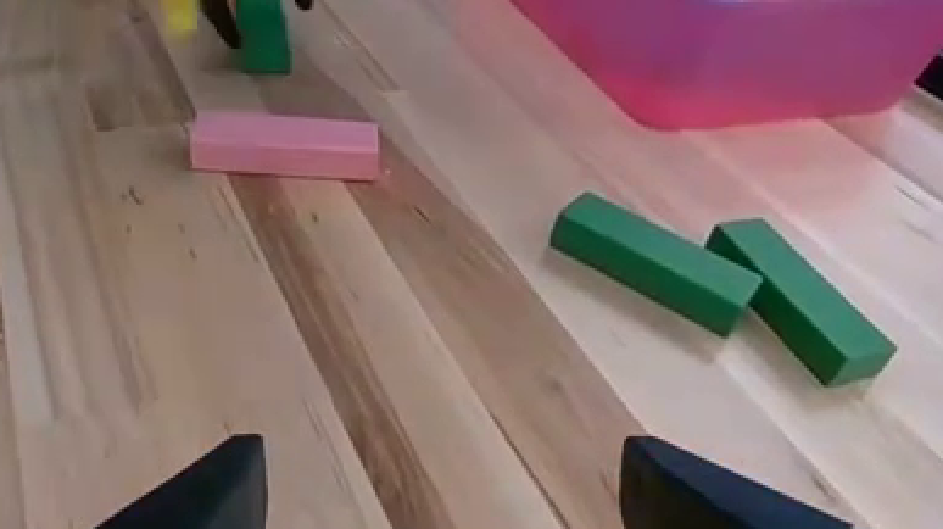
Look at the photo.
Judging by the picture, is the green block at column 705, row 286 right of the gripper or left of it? right
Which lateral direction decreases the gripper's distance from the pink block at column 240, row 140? left
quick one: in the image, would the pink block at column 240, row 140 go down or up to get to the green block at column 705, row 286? down
